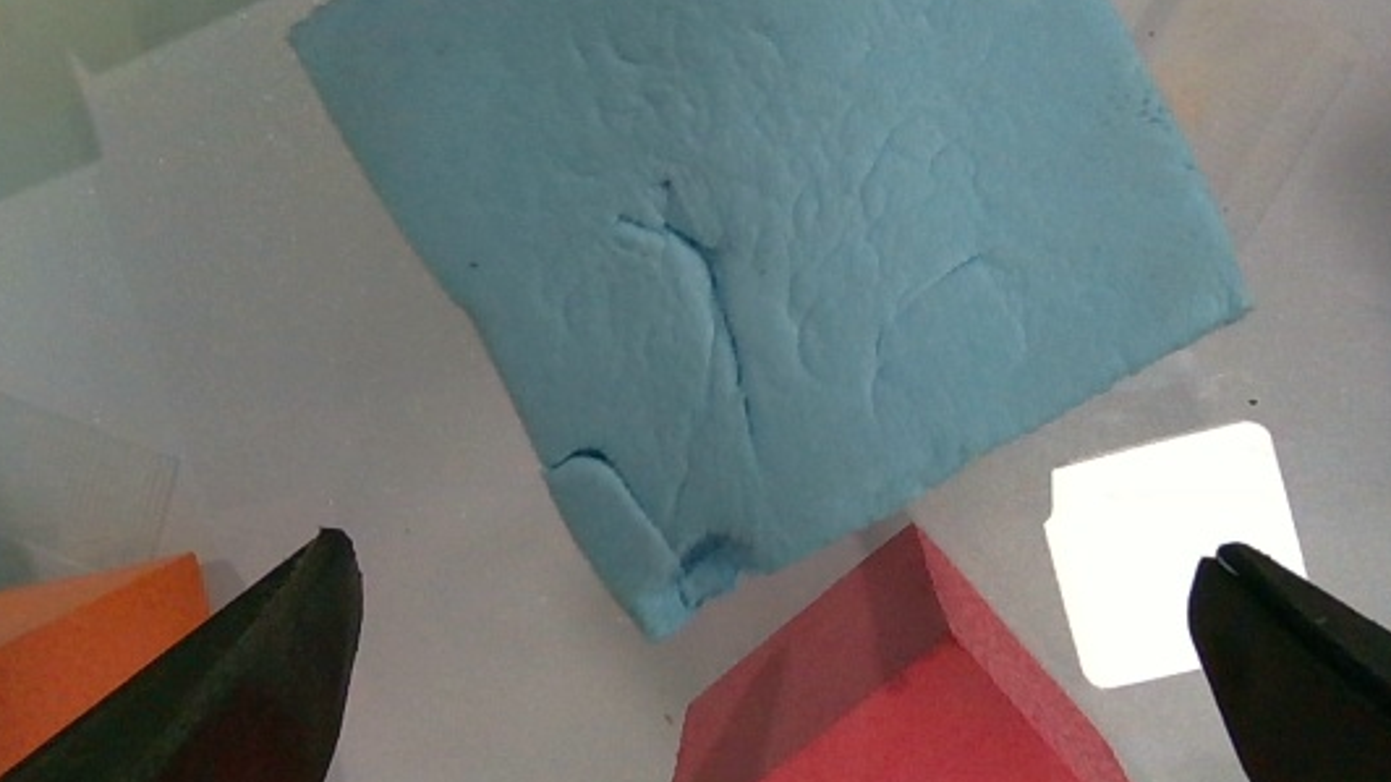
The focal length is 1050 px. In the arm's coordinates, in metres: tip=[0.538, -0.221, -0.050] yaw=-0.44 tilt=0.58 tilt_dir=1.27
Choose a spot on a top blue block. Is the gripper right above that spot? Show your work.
Top blue block: pixel (764, 119)
Spot straight below the gripper: (765, 573)
Gap right in the picture ≈ -0.001 m
Gap up in the picture ≈ 0.039 m
Picture right, in the arm's axes = (cos(yaw), sin(yaw)) = (cos(-0.44), sin(-0.44)) = (0.905, -0.426)
Picture up, in the arm's axes = (-sin(yaw), cos(yaw)) = (0.426, 0.905)
Move = gap right × picture right + gap up × picture up = -0.001 × (0.905, -0.426) + 0.039 × (0.426, 0.905) = (0.016, 0.036) m
Target = tip + move = (0.538, -0.221) + (0.016, 0.036) = (0.554, -0.185) m
Length of the move = √(0.016² + 0.036²) = 0.039 m
Lined up (within 0.02 m)? 0.039 ≥ 0.02, so no
